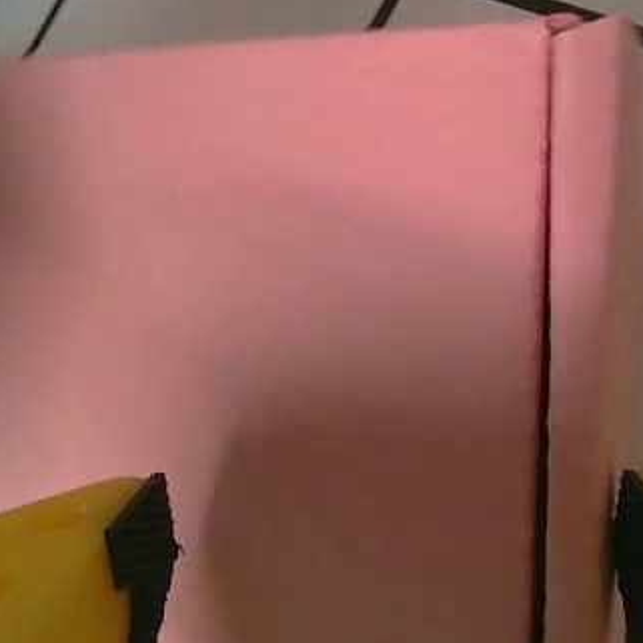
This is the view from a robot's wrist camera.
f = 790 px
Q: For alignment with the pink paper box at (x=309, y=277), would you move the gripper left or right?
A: Looks like left.
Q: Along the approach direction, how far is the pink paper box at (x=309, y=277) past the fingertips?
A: Approx. 17 millimeters.
